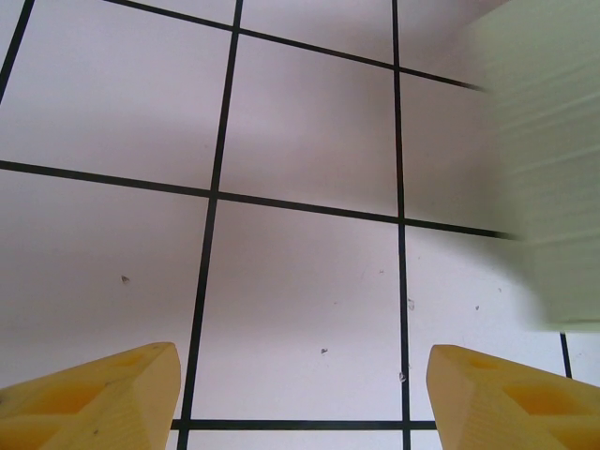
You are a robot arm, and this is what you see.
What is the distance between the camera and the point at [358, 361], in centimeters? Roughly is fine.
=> 17 centimeters.
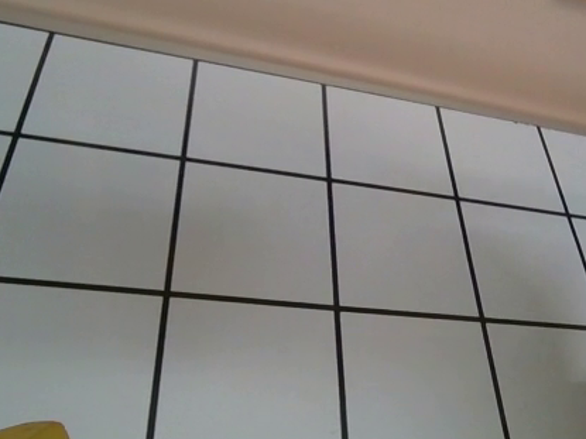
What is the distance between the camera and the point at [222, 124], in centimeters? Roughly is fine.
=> 40 centimeters.
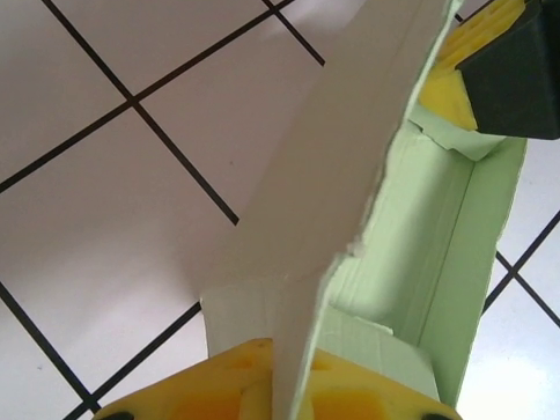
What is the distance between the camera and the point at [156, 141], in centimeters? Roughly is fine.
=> 23 centimeters.
